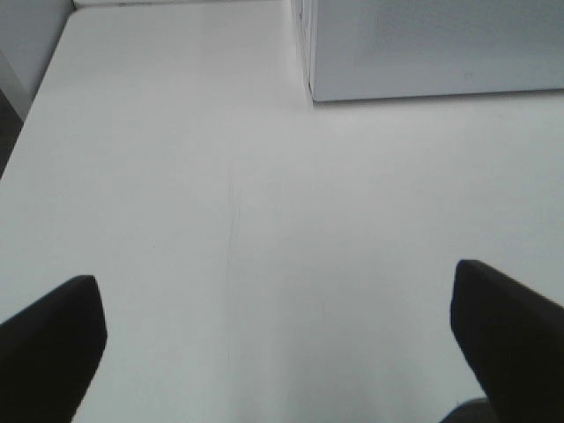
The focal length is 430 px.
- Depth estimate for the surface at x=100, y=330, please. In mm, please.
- around 119 mm
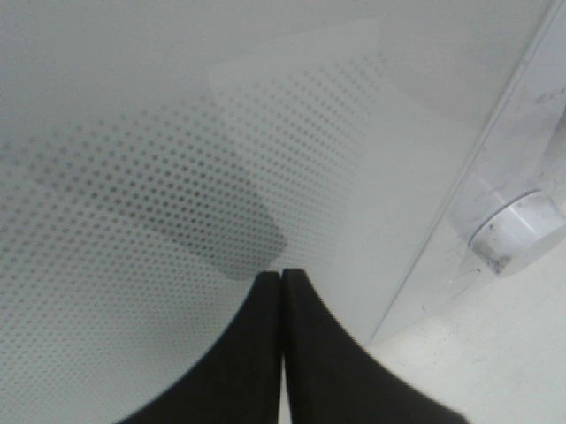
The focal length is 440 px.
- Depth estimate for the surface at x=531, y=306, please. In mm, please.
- around 292 mm
